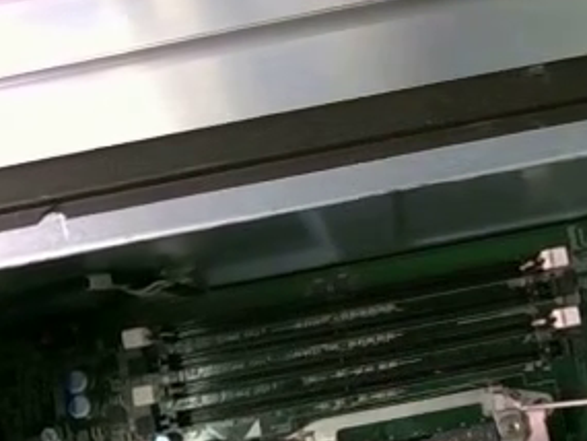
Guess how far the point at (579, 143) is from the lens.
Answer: 0.148 m
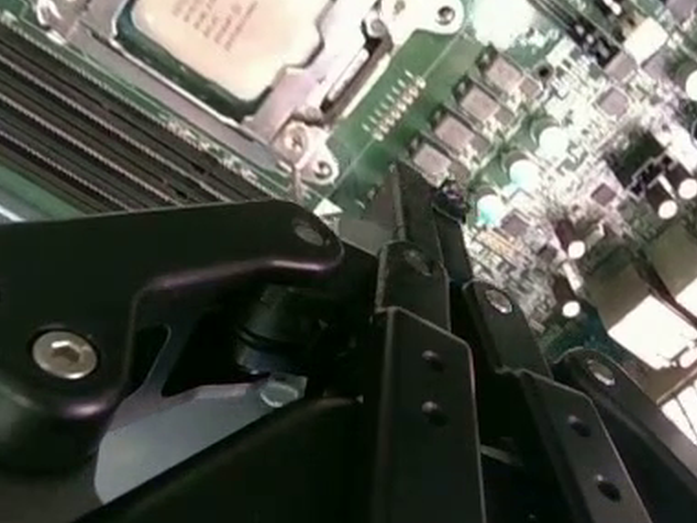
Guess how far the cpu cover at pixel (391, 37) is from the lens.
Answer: 0.189 m
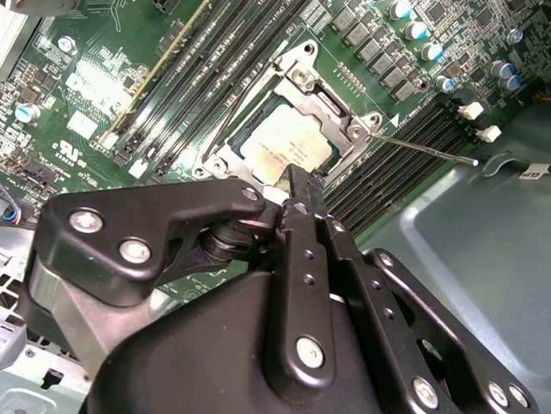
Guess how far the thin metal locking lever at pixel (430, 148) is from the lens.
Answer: 0.200 m
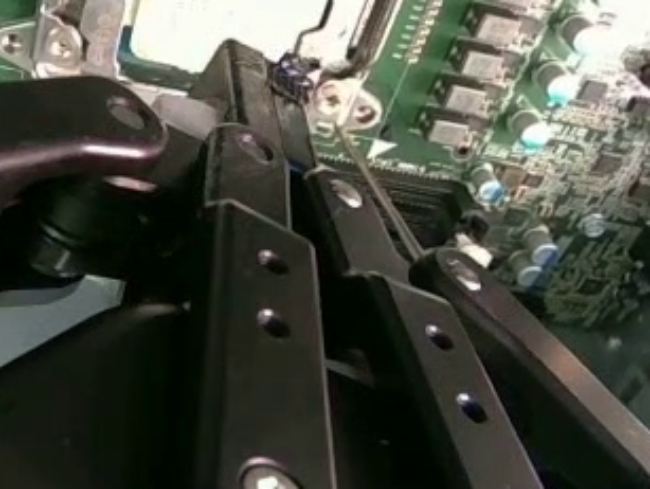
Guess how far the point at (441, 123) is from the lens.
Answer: 0.226 m
